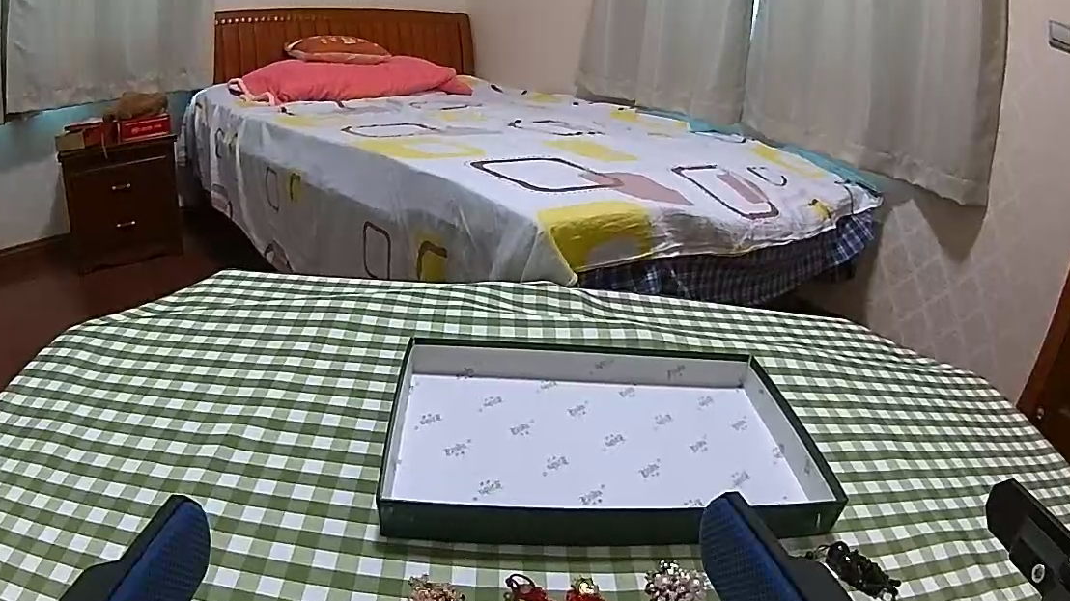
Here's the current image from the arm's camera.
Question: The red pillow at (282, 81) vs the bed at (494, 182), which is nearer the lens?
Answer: The bed is closer.

